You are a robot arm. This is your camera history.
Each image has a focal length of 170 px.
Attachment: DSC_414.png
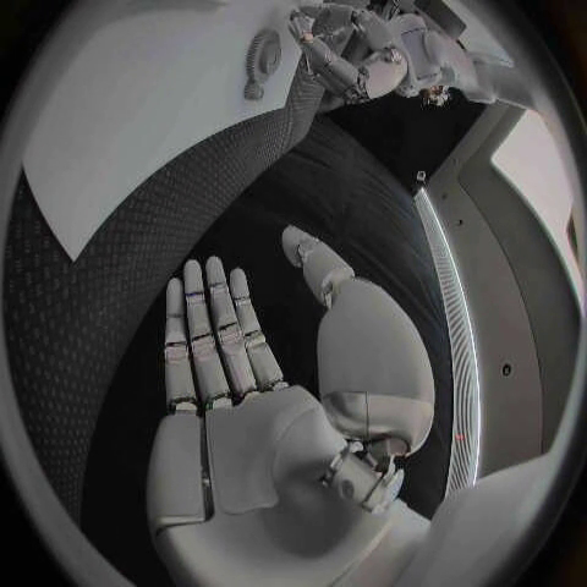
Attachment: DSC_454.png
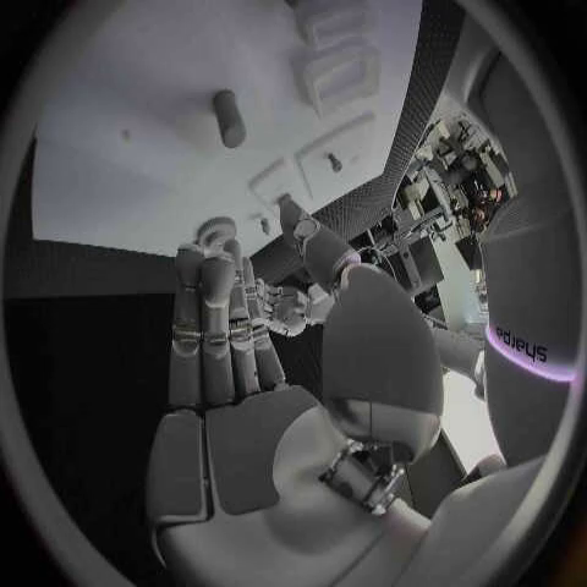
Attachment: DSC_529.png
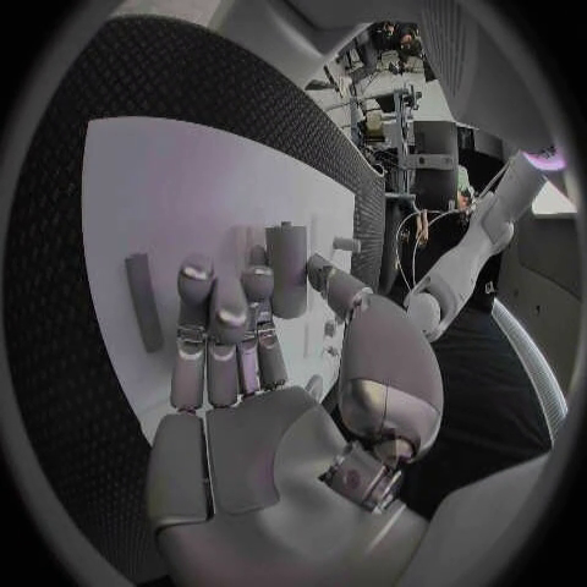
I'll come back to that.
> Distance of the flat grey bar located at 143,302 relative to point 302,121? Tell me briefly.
Looks like 23.0 centimetres.
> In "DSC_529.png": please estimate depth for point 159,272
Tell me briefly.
Roughly 9.3 centimetres.
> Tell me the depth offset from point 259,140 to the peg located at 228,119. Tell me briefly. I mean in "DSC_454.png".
I'd say -6.1 centimetres.
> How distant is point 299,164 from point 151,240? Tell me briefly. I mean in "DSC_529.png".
About 16.8 centimetres, straight-line.
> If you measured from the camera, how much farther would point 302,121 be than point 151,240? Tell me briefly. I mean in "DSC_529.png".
Point 302,121 sits 8.4 centimetres further back.
